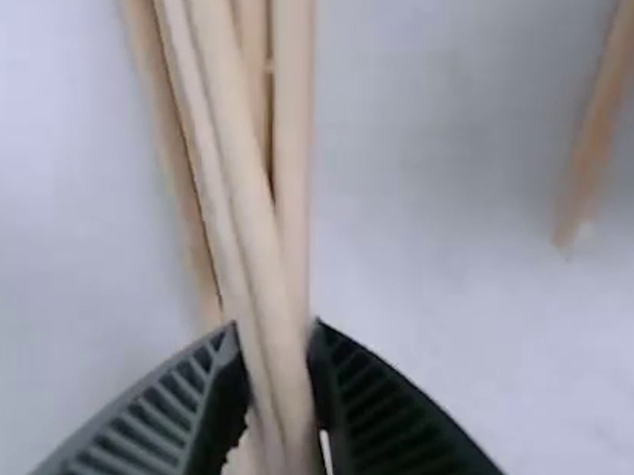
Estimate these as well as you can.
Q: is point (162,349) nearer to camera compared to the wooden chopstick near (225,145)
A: no
